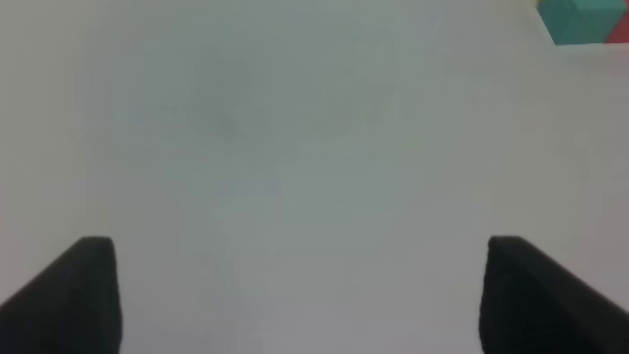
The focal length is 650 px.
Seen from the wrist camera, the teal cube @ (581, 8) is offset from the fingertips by 20.1 centimetres to the right.
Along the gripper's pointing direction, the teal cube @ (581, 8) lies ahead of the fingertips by 34.2 centimetres.
